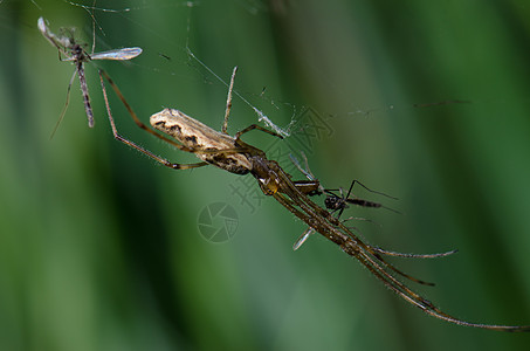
From the lens, point (217,64) is about 59 millimetres away.
Along the camera's viewing axis, the spider is 49 millimetres out.
Relative to the camera, point (143,210) sits at a depth of 58 millimetres.
The estimated depth of point (317,5) from the camera is 62 millimetres.
